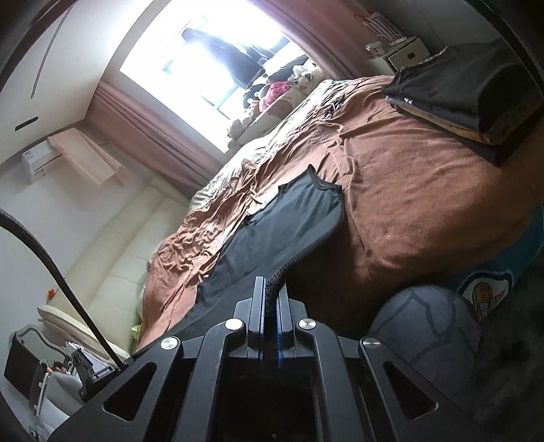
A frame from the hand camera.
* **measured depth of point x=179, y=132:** 1.46 meters
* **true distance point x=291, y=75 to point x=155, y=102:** 1.07 meters
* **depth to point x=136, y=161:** 1.60 meters
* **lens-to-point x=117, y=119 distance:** 1.25 meters
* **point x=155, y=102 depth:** 1.28 meters
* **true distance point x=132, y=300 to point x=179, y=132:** 1.27 meters
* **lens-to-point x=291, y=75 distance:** 1.26 meters
